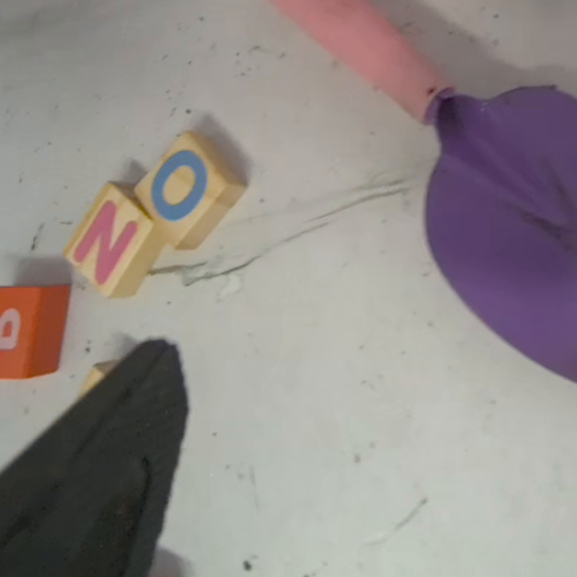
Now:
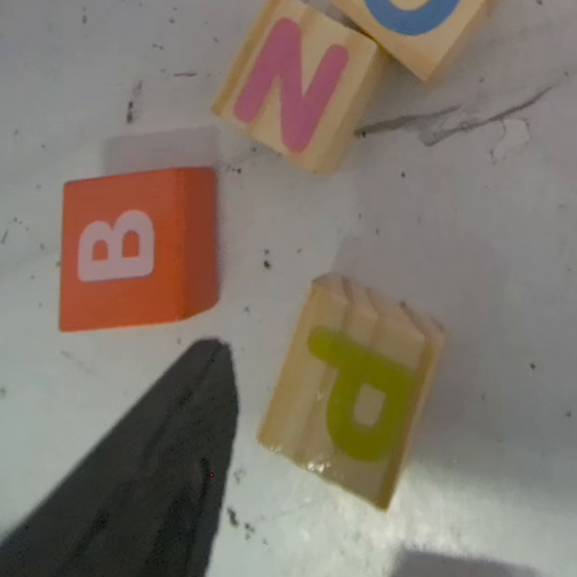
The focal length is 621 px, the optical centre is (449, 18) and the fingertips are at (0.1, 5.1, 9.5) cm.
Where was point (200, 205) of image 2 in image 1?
[53, 309]
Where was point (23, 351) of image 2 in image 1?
out of view
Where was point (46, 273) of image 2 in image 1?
out of view
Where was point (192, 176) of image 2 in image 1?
[49, 291]
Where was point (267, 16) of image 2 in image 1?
[100, 197]
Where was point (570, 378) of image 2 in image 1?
[232, 444]
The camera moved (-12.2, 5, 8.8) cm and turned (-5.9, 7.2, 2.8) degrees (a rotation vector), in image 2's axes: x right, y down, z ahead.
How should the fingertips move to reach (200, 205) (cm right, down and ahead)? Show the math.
Match in image 1: (53, 309)
Lens distortion: small
Without the rotation = (53, 309) rotated by (5.9, -7.2, -2.8) degrees = (-30, 278)
Disparity in x = -30 - 200 = -230 px
Pixels from centre = -30 - 449 = -479 px
Depth = (focal length * move right - pixels from centre * move ahead) / disparity = (621 * (-12.2) - (-479) * 8.8) / (-230) = (-7576.2 - (-4215.2)) / (-230) = -3361 / (-230) = 14.6 cm
Right of the camera ~ -5.9 cm
Down from the camera ~ 4.1 cm
From the fingertips = (right, down, depth) - fingertips = (-5.9, 4.1, 14.6) - (0.1, 5.1, 9.5) = (-6.0, -1.0, 5.1) cm
Between the fingers? no
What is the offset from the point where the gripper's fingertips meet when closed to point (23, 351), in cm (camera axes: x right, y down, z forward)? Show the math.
Match in image 1: out of view, so can't triangulate
Depth by eye ~ 14.8 cm
Right of the camera ~ -10.2 cm
Down from the camera ~ 7.4 cm
From the fingertips = (right, down, depth) - fingertips = (-10.2, 7.4, 14.8) - (0.1, 5.1, 9.5) = (-10.3, 2.3, 5.3) cm
Between the fingers? no
